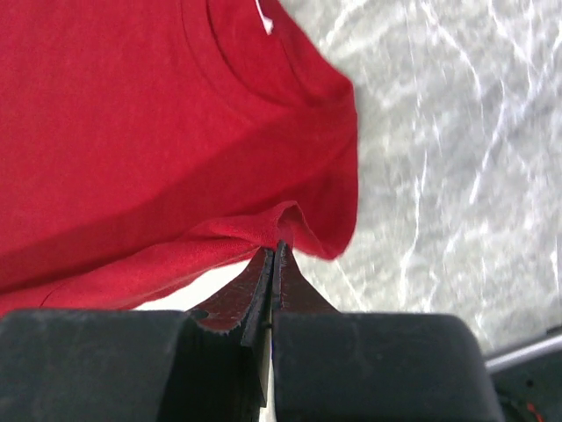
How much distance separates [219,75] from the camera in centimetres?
27.1

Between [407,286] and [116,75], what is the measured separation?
30.1 cm

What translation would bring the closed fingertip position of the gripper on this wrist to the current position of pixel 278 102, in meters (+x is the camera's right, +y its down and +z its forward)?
(-0.002, -0.103, 0.124)

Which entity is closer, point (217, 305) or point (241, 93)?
point (217, 305)

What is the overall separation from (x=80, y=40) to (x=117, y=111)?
0.060 metres

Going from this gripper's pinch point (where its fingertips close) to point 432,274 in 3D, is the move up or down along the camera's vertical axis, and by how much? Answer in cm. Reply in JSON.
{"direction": "down", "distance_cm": 3.9}

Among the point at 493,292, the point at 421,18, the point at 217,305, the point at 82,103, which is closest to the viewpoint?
the point at 217,305

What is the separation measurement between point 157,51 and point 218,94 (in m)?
0.058

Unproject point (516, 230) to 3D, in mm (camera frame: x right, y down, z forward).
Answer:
(193, 18, 288)

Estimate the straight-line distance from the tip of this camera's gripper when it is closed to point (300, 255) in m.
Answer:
0.152

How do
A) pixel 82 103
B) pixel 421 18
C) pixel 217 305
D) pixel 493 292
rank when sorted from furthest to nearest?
pixel 493 292, pixel 82 103, pixel 421 18, pixel 217 305

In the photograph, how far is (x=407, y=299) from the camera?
1.000ft

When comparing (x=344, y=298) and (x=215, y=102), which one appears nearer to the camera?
(x=215, y=102)

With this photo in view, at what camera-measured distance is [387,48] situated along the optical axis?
26.3 centimetres

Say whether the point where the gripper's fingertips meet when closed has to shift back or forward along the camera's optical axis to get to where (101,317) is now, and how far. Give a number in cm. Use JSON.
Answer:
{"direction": "back", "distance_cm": 11.5}

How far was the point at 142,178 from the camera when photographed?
29.0 centimetres

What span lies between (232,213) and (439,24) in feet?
0.718

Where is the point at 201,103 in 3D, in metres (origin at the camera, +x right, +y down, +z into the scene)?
(-0.069, -0.085, 0.276)

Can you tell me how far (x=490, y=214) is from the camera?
0.287m

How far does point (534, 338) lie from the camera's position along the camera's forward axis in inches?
12.14

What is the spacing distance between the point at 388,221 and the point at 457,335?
0.267m

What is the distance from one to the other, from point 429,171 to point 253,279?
0.225 metres

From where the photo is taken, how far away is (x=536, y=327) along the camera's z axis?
1.004 feet

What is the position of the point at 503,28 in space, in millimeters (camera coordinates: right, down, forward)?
(163, -136, 257)

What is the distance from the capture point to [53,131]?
0.286 metres

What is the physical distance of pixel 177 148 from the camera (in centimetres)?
28.4
